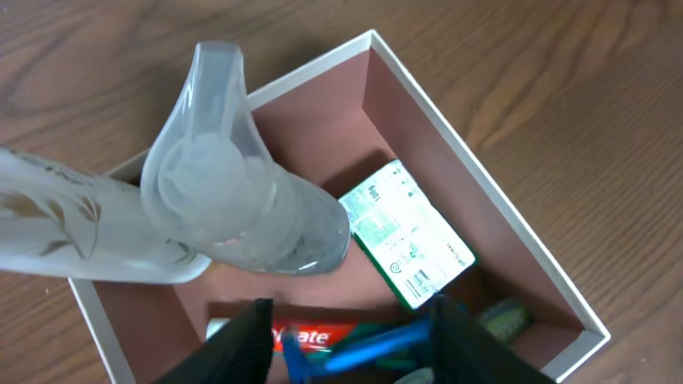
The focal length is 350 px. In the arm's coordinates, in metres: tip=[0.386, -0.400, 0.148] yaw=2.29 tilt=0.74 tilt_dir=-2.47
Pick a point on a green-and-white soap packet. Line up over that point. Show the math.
Green-and-white soap packet: at (411, 240)
Spot straight below the gripper: (333, 303)
Gap right in the image: about 0.048 m
Gap up in the image: about 0.038 m
Image right, in the arm's axes = (cos(yaw), sin(yaw)) = (cos(2.29), sin(2.29)) = (-0.659, 0.752)
Image up, in the arm's axes = (-sin(yaw), cos(yaw)) = (-0.752, -0.659)
Move = gap right * image right + gap up * image up = 0.048 * (-0.659, 0.752) + 0.038 * (-0.752, -0.659) = (-0.060, 0.011) m
New position = tip + move = (0.386, -0.400) + (-0.060, 0.011) = (0.326, -0.389) m
Length of the move = sqrt((-0.060)^2 + 0.011^2) = 0.061 m
Already lined up (within 0.02 m)? 0.061 >= 0.02, so no
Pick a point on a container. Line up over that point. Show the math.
Container: at (486, 182)
Spot straight below the gripper: (333, 303)
Gap right in the image: about 0.072 m
Gap up in the image: about 0.058 m
Image right, in the arm's axes = (cos(yaw), sin(yaw)) = (cos(2.29), sin(2.29)) = (-0.659, 0.752)
Image up, in the arm's axes = (-sin(yaw), cos(yaw)) = (-0.752, -0.659)
Move = gap right * image right + gap up * image up = 0.072 * (-0.659, 0.752) + 0.058 * (-0.752, -0.659) = (-0.091, 0.016) m
New position = tip + move = (0.386, -0.400) + (-0.091, 0.016) = (0.295, -0.384) m
Length of the move = sqrt((-0.091)^2 + 0.016^2) = 0.092 m
Already lined up (within 0.02 m)? 0.092 >= 0.02, so no
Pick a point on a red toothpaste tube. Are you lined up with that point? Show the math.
Red toothpaste tube: at (310, 338)
Spot straight below the gripper: (333, 303)
Gap right in the image: about -0.014 m
Gap up in the image: about -0.021 m
Image right, in the arm's axes = (cos(yaw), sin(yaw)) = (cos(2.29), sin(2.29)) = (-0.659, 0.752)
Image up, in the arm's axes = (-sin(yaw), cos(yaw)) = (-0.752, -0.659)
Move = gap right * image right + gap up * image up = -0.014 * (-0.659, 0.752) + (-0.021) * (-0.752, -0.659) = (0.025, 0.003) m
New position = tip + move = (0.386, -0.400) + (0.025, 0.003) = (0.411, -0.397) m
Length of the move = sqrt(0.025^2 + 0.003^2) = 0.025 m
Lined up (within 0.02 m)? 0.025 >= 0.02, so no
